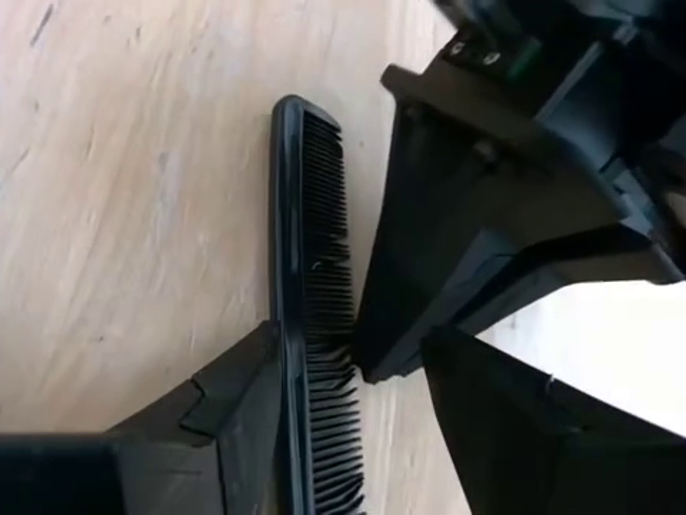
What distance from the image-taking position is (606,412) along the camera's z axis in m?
0.07

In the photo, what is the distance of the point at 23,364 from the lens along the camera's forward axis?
76 millimetres

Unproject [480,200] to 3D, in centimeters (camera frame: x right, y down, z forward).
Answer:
(3.1, -1.3, 10.8)

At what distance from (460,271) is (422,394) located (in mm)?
51

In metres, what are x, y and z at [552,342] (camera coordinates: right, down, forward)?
(0.090, 0.037, 0.206)

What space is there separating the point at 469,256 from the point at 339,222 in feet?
0.12

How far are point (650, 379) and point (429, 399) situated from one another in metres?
0.20

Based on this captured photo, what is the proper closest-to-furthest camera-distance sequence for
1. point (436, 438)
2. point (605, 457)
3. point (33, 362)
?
point (605, 457) → point (33, 362) → point (436, 438)

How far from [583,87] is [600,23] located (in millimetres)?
11

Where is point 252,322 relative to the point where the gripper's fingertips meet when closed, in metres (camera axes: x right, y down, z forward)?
(-0.024, -0.004, -0.002)

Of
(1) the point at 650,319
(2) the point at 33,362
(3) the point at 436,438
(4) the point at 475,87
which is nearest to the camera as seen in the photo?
(2) the point at 33,362

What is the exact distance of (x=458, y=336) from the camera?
0.10 m

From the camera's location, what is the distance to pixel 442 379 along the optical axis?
97 millimetres

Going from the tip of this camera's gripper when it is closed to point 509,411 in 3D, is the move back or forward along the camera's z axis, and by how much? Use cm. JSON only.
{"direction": "back", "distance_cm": 3.8}

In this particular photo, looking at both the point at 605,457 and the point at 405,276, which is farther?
the point at 405,276

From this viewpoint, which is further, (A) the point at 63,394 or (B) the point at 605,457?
(A) the point at 63,394

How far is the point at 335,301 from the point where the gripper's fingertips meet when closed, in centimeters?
1.8

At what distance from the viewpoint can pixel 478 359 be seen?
8.5 centimetres

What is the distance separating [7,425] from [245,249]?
0.190 ft

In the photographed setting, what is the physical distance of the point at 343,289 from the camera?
0.419ft

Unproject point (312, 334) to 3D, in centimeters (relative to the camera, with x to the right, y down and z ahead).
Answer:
(-0.8, 1.9, 11.7)

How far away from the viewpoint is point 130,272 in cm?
9.1

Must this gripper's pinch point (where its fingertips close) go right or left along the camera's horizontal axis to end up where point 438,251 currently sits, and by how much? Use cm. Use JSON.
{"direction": "right", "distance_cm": 2.0}

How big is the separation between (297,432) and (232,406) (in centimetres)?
4.8

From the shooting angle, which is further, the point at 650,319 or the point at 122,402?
the point at 650,319

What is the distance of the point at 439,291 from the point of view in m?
0.11

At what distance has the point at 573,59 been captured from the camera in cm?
9.3
